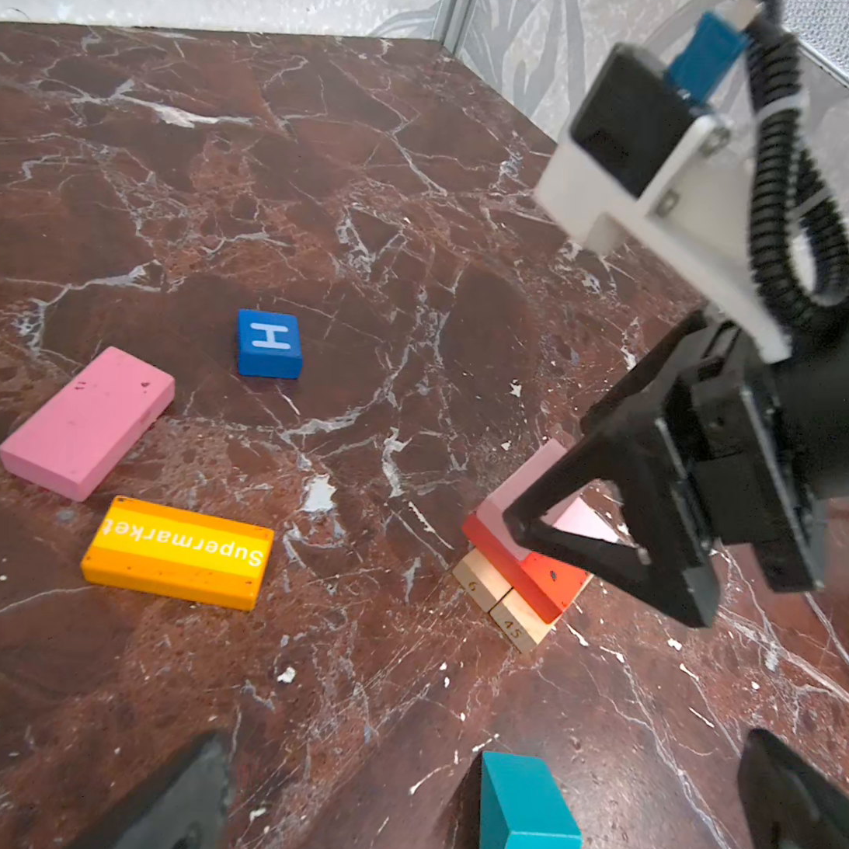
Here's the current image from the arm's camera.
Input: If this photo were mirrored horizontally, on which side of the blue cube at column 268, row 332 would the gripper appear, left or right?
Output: left
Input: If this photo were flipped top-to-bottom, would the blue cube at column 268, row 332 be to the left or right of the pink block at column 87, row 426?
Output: right
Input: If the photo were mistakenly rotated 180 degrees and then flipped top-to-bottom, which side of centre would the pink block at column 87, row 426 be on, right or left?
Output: right
